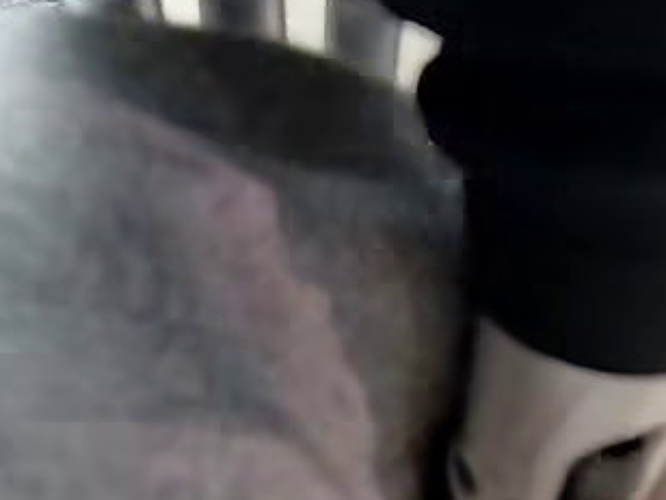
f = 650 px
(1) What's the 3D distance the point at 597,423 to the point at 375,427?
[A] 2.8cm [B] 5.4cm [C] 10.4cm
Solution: A
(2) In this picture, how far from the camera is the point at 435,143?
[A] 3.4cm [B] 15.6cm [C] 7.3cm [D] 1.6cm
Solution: C
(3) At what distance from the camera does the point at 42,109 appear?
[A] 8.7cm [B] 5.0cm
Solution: A
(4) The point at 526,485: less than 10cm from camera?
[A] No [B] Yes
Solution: B
